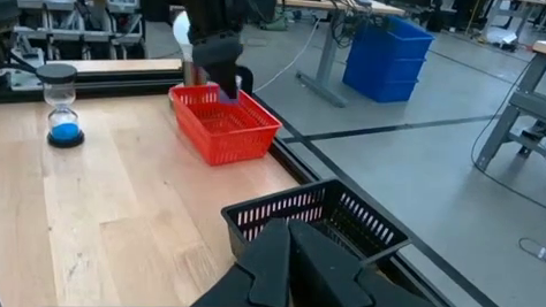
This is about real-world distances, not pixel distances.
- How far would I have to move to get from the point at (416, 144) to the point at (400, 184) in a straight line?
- 0.61 m.
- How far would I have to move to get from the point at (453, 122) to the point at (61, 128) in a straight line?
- 3.12 m.
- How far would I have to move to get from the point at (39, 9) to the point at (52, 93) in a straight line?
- 1.79 m.
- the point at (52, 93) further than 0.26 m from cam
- Yes.
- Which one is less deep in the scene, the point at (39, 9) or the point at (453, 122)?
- The point at (39, 9).
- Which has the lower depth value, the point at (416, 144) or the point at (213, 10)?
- The point at (213, 10).
